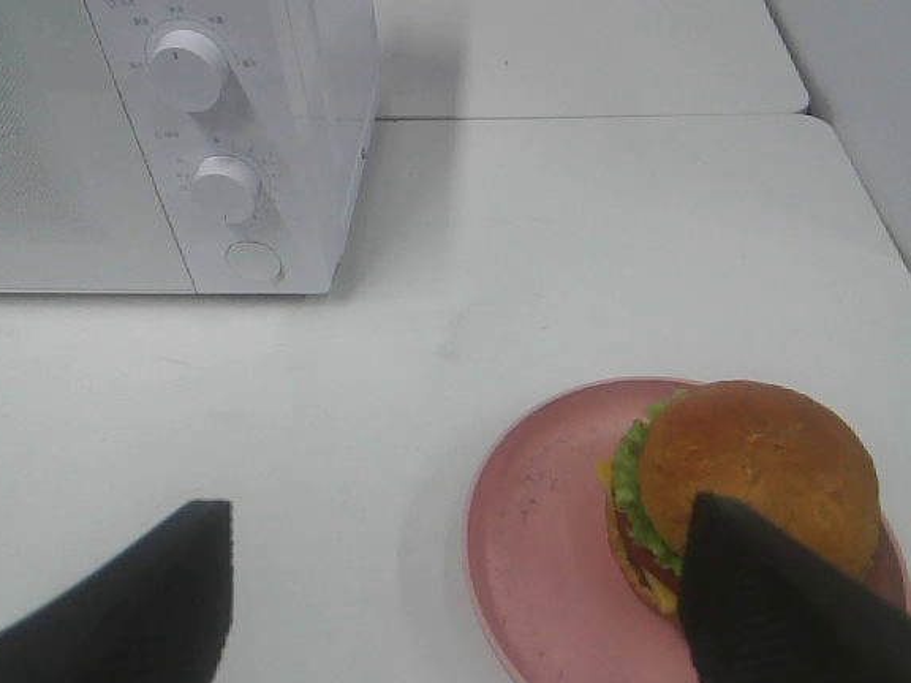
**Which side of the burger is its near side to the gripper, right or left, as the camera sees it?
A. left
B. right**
A.

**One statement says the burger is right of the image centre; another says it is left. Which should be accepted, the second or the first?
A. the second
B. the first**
B.

